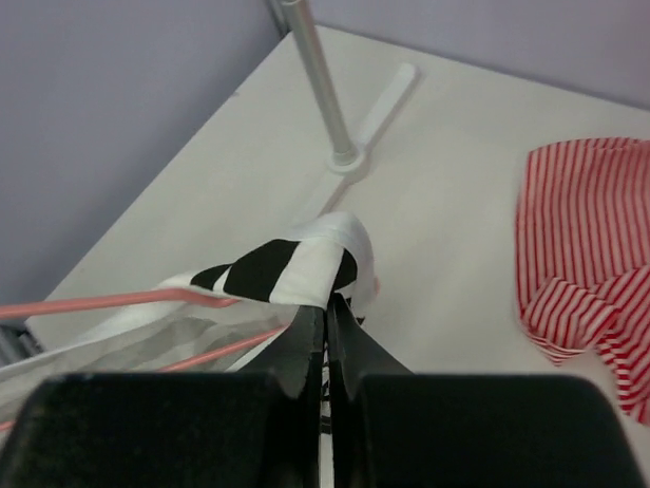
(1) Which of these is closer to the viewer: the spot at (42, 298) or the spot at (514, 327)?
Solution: The spot at (514, 327), by the look of it.
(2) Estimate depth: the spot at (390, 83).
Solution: It's roughly 61 cm from the lens.
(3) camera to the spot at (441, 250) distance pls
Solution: I'd say 49 cm.
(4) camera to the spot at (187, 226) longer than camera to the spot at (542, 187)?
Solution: Yes.
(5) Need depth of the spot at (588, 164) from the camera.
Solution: Somewhere near 46 cm.
